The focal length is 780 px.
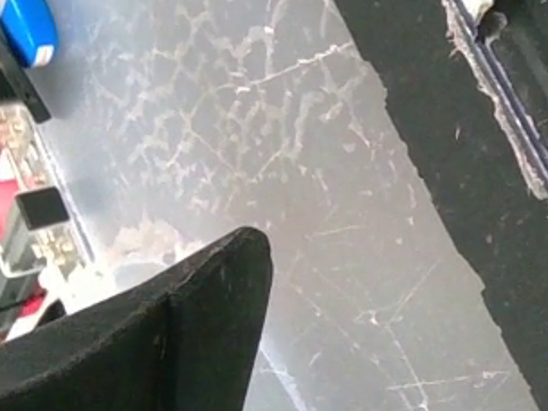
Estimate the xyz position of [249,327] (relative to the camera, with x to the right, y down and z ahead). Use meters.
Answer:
(-0.003, 0.021, 0.144)

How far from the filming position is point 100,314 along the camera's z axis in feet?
0.353

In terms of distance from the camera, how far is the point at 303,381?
0.411 m

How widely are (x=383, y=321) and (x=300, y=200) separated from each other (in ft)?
0.230

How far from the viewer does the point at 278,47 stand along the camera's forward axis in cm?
35.3

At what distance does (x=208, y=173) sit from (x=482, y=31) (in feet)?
0.725

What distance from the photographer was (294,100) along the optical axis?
353 mm

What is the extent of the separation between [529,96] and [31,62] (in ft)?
1.387

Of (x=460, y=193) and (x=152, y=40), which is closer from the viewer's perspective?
(x=460, y=193)

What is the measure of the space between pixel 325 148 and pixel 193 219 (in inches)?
5.95

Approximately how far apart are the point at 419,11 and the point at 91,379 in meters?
0.213

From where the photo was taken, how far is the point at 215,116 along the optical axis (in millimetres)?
420

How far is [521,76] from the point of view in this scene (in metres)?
0.243

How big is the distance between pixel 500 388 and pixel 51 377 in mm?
230

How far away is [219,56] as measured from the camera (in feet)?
1.310

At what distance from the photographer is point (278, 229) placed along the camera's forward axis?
1.295 feet

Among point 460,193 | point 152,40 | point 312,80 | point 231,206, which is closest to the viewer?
point 460,193

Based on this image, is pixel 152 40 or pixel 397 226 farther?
pixel 152 40

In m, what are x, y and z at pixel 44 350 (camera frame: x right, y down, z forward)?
(-0.024, 0.016, 0.096)

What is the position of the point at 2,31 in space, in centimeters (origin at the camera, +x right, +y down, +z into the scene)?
(-18.2, -12.2, 59.5)

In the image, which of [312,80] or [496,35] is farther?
[312,80]

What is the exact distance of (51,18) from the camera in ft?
1.896

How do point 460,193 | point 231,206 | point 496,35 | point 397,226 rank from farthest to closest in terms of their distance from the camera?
point 231,206 → point 397,226 → point 460,193 → point 496,35
